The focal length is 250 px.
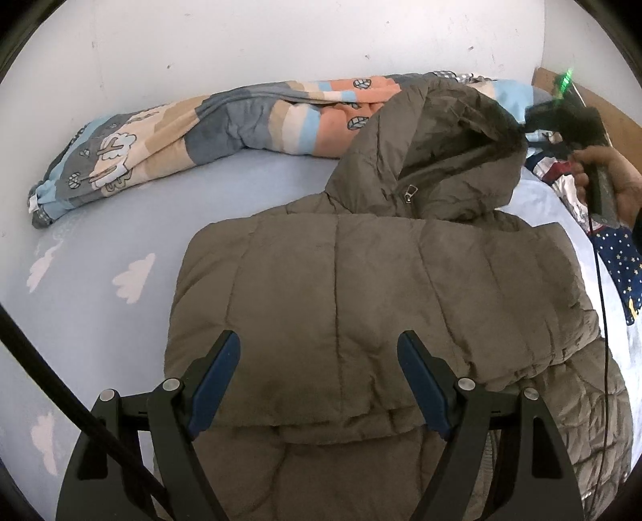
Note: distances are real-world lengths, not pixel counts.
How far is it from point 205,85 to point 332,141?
67.0cm

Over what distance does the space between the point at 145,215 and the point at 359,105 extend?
1.568 feet

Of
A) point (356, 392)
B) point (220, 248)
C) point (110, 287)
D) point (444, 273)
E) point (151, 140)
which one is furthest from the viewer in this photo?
point (151, 140)

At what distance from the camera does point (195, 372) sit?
7.6cm

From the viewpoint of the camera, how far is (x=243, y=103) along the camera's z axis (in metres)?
0.39

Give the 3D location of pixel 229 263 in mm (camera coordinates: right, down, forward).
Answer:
(-72, -4, 192)

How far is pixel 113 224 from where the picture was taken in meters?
0.35

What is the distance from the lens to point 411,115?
26.1cm

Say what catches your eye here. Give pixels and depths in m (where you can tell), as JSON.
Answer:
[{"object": "rolled patchwork quilt", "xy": [208, 133], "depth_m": 0.409}, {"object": "pale blue sheet", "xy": [100, 288]}]

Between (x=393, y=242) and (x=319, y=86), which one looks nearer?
(x=393, y=242)

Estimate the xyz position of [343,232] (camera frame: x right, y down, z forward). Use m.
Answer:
(0.022, -0.032, 0.217)

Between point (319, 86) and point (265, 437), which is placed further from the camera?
point (319, 86)

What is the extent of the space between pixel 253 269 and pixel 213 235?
6.8cm

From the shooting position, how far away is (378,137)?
10.93 inches

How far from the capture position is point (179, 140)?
1.309 feet

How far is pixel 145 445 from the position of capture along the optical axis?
142 mm

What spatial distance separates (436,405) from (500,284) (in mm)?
160

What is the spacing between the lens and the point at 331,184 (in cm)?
30.9
